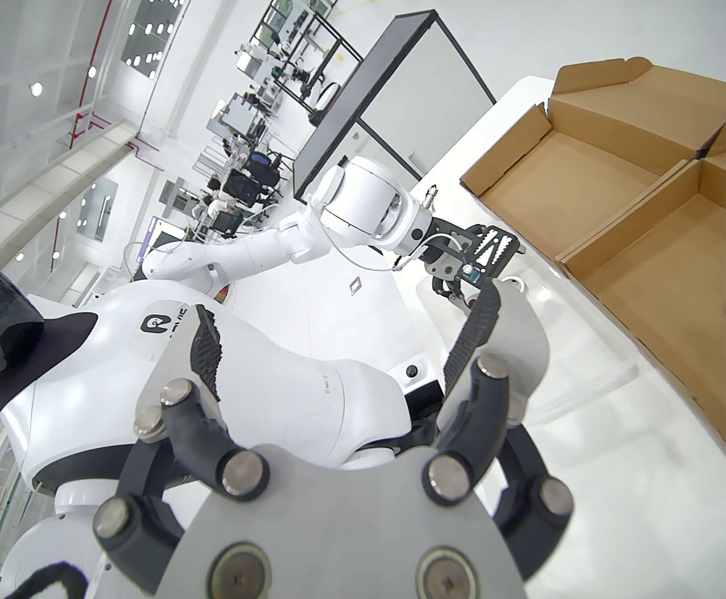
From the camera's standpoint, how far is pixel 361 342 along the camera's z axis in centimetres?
189.0

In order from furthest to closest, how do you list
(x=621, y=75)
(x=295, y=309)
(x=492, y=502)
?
1. (x=295, y=309)
2. (x=621, y=75)
3. (x=492, y=502)

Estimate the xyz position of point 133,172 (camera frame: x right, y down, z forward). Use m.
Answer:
(-3.930, -2.124, 4.913)

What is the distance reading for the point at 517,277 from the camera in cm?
47.7

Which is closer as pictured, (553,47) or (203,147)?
(553,47)

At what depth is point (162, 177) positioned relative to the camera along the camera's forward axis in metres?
5.09

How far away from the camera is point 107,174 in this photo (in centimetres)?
482.6

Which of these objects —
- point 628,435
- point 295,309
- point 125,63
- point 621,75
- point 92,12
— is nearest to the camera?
point 628,435

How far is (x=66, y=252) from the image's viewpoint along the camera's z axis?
192.79 inches

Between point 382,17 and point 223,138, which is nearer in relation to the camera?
point 382,17

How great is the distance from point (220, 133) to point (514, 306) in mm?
5103

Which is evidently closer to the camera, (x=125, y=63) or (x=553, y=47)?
(x=553, y=47)

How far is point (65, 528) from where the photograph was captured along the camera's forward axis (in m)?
0.24

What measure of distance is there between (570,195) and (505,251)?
1.060 feet

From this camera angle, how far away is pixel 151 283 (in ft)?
1.40

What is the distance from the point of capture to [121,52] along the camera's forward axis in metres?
4.06

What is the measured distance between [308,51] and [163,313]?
4509 millimetres

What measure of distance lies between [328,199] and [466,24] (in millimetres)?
3184

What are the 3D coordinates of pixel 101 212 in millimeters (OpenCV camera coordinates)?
(-4637, -1406, 5022)

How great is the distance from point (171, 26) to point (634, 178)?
6.12m

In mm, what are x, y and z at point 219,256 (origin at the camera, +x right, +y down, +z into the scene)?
(-263, -64, 562)

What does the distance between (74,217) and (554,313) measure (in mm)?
7050

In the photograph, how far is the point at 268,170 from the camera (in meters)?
2.91
